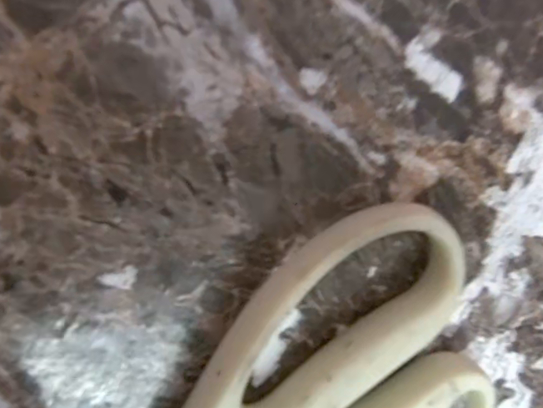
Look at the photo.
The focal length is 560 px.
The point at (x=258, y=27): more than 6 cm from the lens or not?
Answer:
Yes.
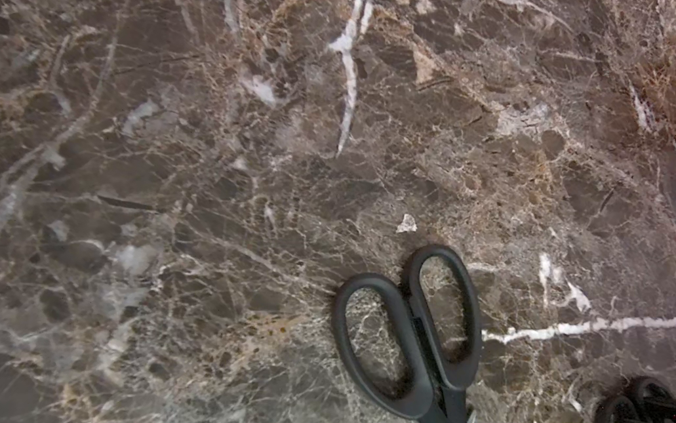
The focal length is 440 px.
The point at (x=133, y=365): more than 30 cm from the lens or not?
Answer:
No.
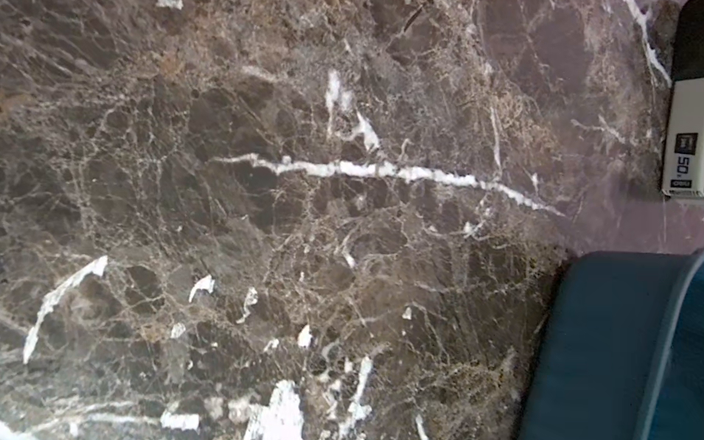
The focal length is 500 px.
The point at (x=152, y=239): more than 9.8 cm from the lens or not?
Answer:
Yes.
